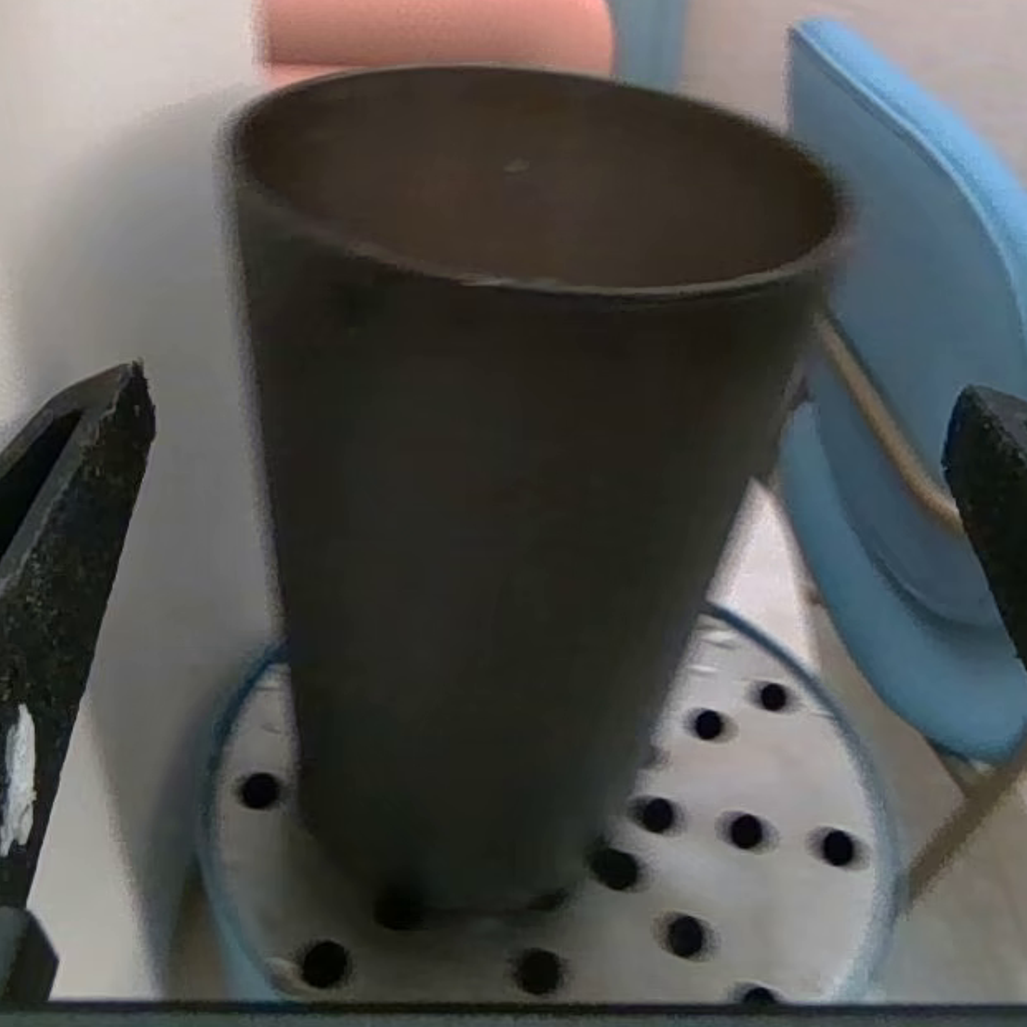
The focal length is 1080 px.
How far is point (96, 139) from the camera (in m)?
0.142
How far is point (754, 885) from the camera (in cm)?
18.4
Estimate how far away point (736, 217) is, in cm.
15.8
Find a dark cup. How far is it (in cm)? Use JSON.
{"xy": [534, 238], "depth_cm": 17.5}
